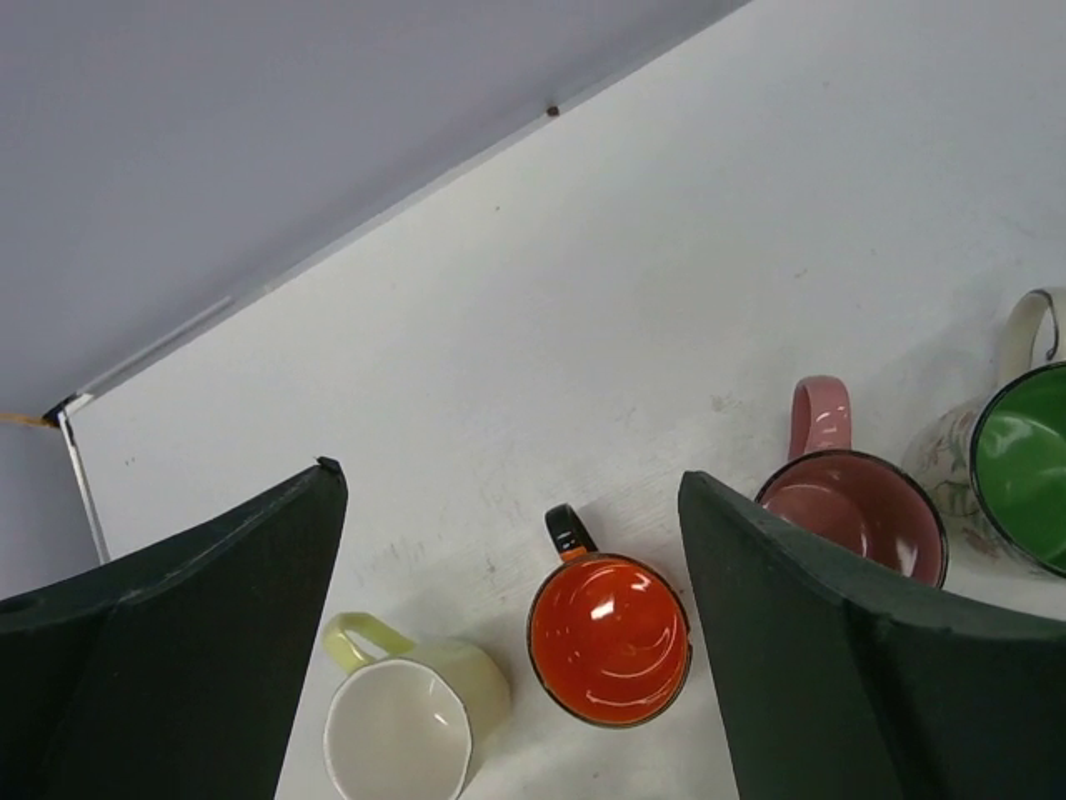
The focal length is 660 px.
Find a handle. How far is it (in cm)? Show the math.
Pixel: (820, 399)
Endpoints: (819, 375), (819, 449)
Size in pixels = 449 - 375 = 74 px
Real size: about 3.8 cm
Depth = focal length * real size / size in pixels = 660 * 3.8 / 74 = 33.9 cm
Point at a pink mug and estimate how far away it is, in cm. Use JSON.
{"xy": [841, 492], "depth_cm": 32.6}
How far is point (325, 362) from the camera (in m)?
0.516
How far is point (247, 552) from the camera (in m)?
0.102
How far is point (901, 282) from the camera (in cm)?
42.5
